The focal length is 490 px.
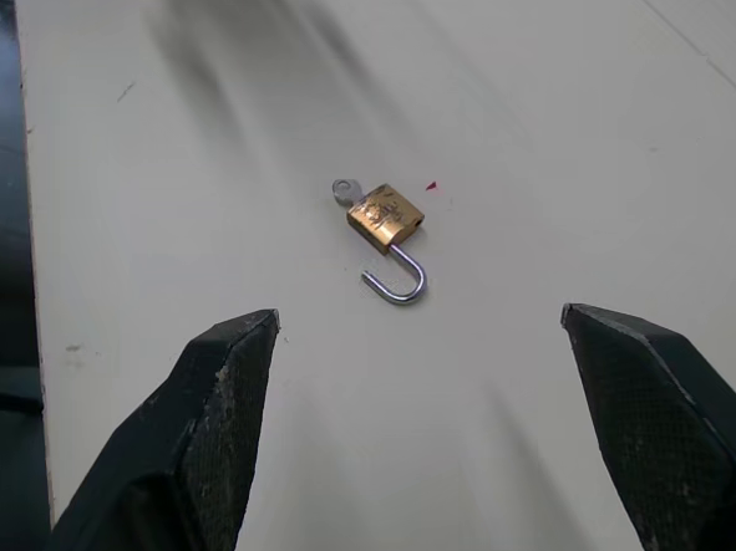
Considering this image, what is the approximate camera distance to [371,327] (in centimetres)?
18.5

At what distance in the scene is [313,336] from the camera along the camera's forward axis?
17.9cm

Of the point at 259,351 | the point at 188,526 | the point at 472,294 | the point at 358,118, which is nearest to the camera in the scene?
the point at 188,526

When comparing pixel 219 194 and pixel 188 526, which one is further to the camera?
pixel 219 194

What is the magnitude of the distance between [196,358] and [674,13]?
387 mm

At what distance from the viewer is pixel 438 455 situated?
6.32 inches

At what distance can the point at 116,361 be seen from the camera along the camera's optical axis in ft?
0.561

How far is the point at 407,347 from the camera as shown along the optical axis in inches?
7.19

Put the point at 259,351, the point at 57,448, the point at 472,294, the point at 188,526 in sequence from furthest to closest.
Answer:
the point at 472,294 → the point at 57,448 → the point at 259,351 → the point at 188,526

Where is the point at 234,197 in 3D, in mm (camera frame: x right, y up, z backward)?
(-57, 34, -210)

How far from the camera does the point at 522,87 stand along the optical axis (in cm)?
26.4

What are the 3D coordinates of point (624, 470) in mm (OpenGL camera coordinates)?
(42, -32, -79)

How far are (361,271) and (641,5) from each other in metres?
0.285

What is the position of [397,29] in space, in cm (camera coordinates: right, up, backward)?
(1.7, 14.2, -28.1)

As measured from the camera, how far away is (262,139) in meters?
0.228

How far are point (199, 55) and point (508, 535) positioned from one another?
0.257m

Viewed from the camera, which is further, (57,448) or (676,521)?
(57,448)

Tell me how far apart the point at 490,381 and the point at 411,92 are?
0.513 feet

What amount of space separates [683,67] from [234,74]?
263mm

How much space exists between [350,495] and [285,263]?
3.66 inches

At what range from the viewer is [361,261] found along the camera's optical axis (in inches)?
7.91

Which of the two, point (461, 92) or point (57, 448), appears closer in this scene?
point (57, 448)

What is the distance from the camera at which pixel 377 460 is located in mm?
152
